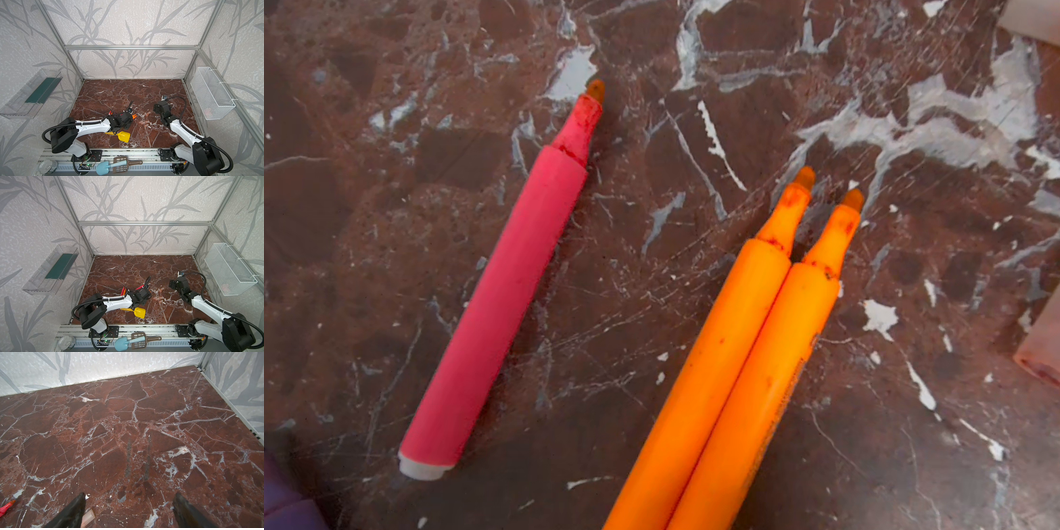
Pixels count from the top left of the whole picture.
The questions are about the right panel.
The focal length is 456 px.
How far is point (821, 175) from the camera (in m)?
0.14
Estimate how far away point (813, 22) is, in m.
0.15
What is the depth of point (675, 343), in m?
0.14
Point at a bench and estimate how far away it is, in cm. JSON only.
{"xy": [284, 128], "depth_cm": 16.2}
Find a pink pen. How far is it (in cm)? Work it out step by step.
Pixel: (502, 289)
Edge pixels: (418, 478), (603, 85)
Apparent size = √((603 − 418)² + (478 − 85)²) = 434 px
True size ≈ 12.3 cm
Depth = focal length × true size / apparent size = 456 × 12.3 / 434 = 12.9 cm
